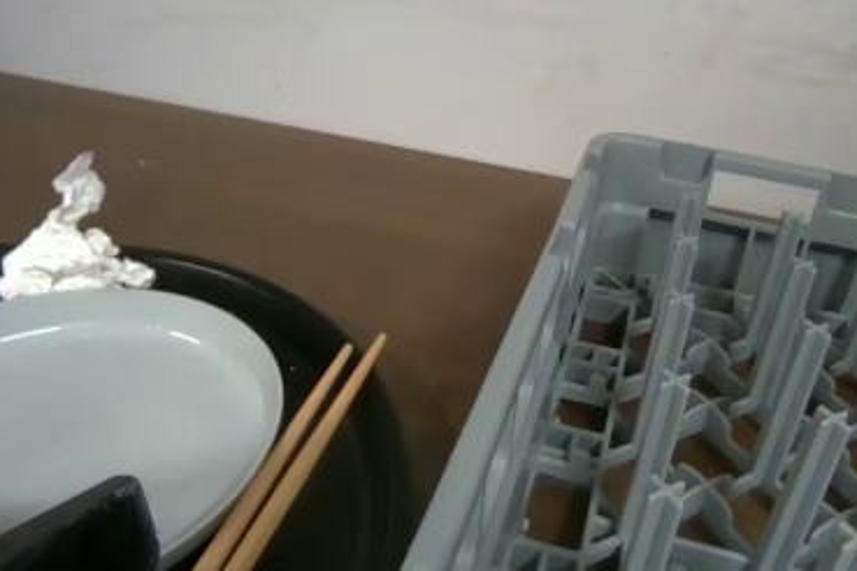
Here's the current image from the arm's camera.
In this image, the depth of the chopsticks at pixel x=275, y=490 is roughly 28.8 cm.
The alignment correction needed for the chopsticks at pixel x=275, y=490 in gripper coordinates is 9.0 cm to the left and 13.5 cm down.
